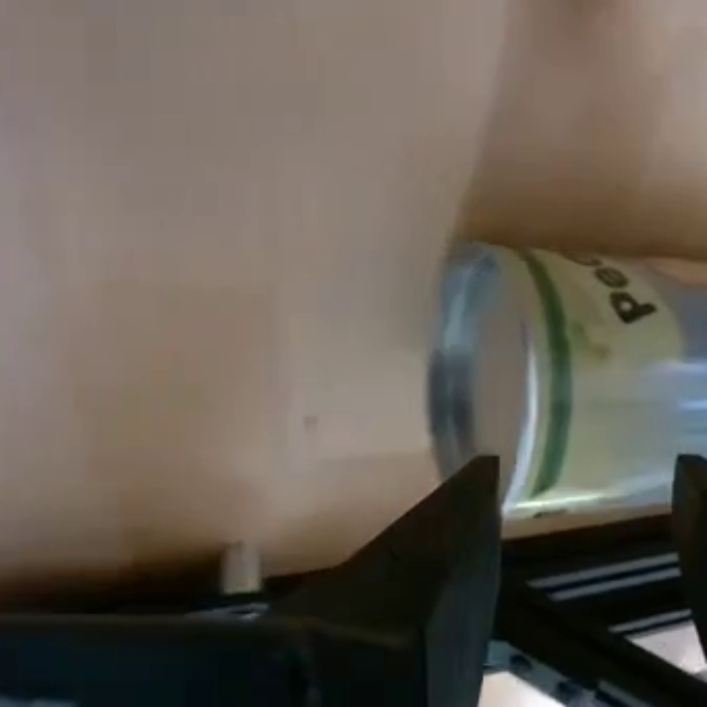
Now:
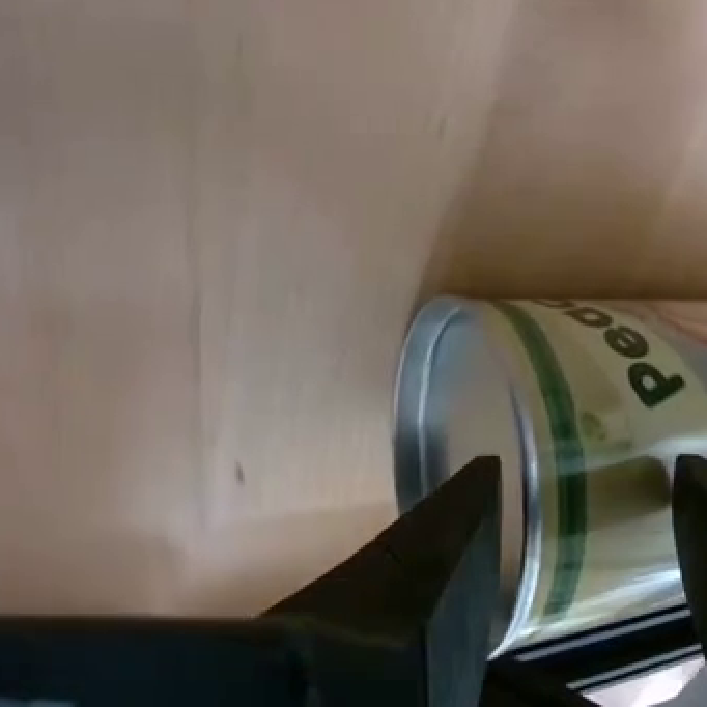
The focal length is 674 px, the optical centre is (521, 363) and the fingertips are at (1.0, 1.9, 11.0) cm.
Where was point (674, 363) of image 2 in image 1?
[649, 295]
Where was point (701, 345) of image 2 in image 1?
[674, 284]
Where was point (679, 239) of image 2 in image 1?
[664, 211]
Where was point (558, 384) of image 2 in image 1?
[556, 308]
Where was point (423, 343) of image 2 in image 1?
[455, 286]
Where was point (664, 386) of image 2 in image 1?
[638, 309]
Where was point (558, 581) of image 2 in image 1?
[546, 461]
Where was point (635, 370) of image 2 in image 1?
[615, 296]
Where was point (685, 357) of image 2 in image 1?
[658, 291]
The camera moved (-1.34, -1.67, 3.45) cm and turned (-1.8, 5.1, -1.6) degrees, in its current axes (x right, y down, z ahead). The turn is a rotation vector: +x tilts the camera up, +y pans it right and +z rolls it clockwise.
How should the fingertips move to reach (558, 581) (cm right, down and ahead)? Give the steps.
In image 1: (546, 461)
Lens distortion: small
Corrected for the turn = (546, 461) rotated by (1.8, -5.1, 1.6) degrees = (484, 439)
Shift in y = 439 - 581 = -142 px
Pixels from centre = 439 - 363 = 76 px
Depth = (focal length * move down - pixels from centre * move ahead) / shift = (674 * (-1.67) - 76 * 3.45) / (-142) = (-1125.58 - 262.2) / (-142) = -1387.78 / (-142) = 9.8 cm
Right of the camera = (x - centre x) * depth / focal length = (558 - 521) * 9.8 / 674 = 0.5 cm
Down from the camera = (y - centre y) * depth / focal length = (581 - 363) * 9.8 / 674 = 3.2 cm
From the fingertips = (right, down, depth) - fingertips = (0.5, 3.2, 9.8) - (1.0, 1.9, 11.0) = (-0.5, 1.3, -1.2) cm
Between the fingers? yes
